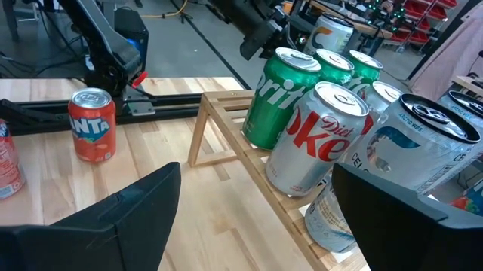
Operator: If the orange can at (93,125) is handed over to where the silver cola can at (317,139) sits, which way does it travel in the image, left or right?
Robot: Right
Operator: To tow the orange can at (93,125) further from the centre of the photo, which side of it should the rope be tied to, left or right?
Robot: Left
